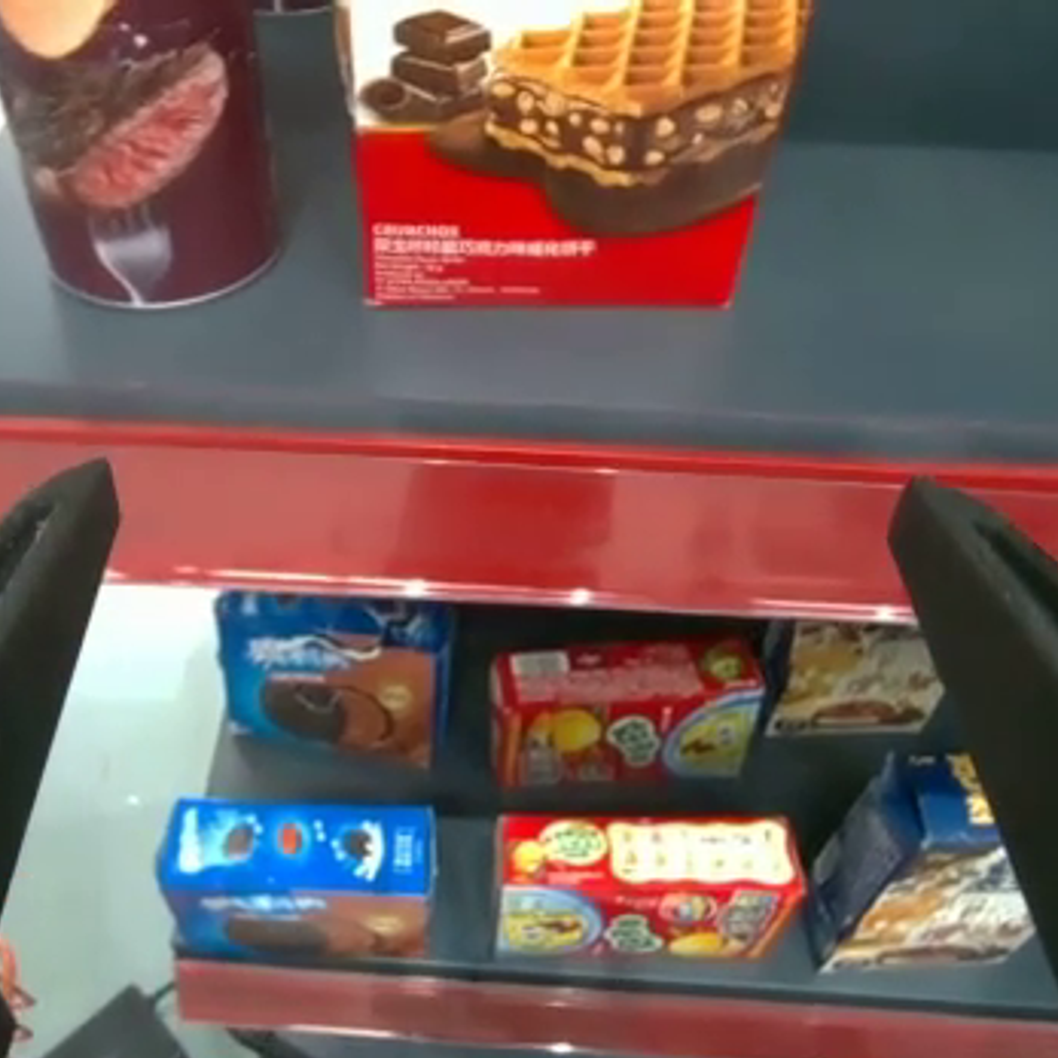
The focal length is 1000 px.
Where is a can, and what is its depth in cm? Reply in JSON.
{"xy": [129, 74], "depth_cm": 21.5}
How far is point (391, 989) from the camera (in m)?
0.540
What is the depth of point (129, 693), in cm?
126.8
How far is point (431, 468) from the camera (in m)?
0.233
